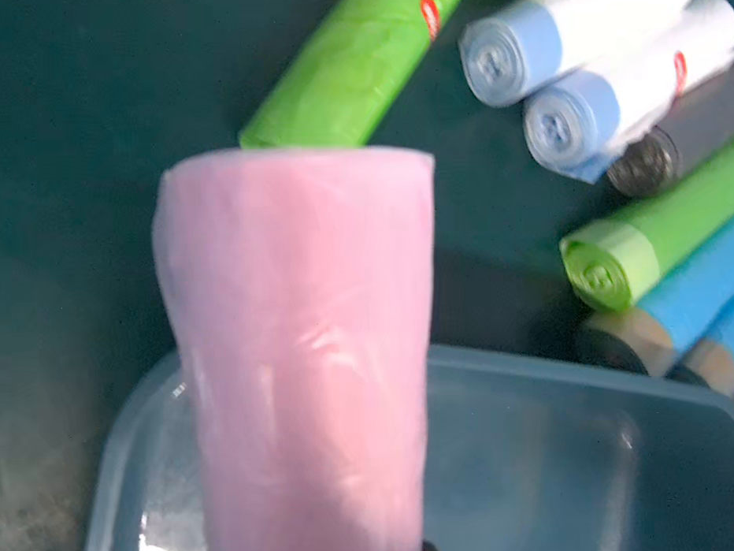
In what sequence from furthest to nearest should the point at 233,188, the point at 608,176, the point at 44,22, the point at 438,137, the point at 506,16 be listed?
1. the point at 608,176
2. the point at 438,137
3. the point at 506,16
4. the point at 44,22
5. the point at 233,188

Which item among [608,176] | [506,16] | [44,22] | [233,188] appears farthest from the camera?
[608,176]

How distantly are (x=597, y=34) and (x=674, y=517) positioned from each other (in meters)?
0.271

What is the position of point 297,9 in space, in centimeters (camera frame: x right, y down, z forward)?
(-3.7, -12.8, 26.4)

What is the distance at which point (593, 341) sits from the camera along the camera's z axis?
344mm

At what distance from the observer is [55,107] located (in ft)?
0.708

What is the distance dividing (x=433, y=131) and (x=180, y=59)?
144 mm

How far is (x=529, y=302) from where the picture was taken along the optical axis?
34.7 cm

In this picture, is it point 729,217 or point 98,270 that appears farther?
point 729,217

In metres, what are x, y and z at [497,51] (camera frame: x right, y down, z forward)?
(0.068, -0.113, 0.289)

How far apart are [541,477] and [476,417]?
0.066 m

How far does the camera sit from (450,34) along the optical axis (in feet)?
1.007

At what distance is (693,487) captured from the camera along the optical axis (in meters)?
0.342

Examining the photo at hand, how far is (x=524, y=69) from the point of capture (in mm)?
284

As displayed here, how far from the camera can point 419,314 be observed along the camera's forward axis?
0.253 feet

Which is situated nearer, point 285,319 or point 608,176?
point 285,319

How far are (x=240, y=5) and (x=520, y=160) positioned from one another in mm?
187

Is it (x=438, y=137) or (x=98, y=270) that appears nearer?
(x=98, y=270)

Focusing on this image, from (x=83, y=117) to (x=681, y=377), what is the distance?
0.376 m

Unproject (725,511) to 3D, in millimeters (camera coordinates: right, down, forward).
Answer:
(197, 122, 328)

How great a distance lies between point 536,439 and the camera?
352mm

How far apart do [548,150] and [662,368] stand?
0.446ft

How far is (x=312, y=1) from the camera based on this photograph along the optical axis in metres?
0.267
